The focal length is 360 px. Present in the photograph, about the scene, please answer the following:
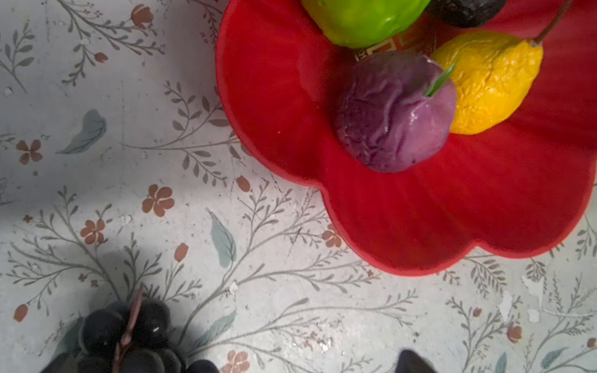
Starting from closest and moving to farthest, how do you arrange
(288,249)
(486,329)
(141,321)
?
(141,321)
(288,249)
(486,329)

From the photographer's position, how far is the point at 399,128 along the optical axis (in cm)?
17.8

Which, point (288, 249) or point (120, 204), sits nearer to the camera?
point (120, 204)

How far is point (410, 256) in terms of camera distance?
0.625 feet

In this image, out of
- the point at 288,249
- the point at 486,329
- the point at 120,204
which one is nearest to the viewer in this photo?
the point at 120,204

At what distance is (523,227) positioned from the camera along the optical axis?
22.0 centimetres

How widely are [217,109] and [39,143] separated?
0.308 ft

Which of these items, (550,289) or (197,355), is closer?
(197,355)

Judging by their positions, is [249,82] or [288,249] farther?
[288,249]

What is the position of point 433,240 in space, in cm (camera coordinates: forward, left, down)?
(20.1, -6.5, 2.5)

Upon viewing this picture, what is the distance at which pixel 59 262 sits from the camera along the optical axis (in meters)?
0.170

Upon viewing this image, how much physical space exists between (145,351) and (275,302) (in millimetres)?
88

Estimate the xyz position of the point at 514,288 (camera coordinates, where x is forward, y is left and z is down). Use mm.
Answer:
(277, -139, 62)

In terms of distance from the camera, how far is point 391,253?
0.610 ft

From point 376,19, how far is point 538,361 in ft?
0.800

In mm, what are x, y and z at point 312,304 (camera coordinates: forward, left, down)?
(223, -6, 64)

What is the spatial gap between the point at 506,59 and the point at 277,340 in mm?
180

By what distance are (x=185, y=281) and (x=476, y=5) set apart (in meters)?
0.210

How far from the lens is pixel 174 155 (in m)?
0.190

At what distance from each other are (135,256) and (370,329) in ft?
0.477

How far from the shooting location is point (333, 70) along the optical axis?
22.1 centimetres

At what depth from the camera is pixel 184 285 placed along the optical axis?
0.638ft

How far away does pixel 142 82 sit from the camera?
0.182m
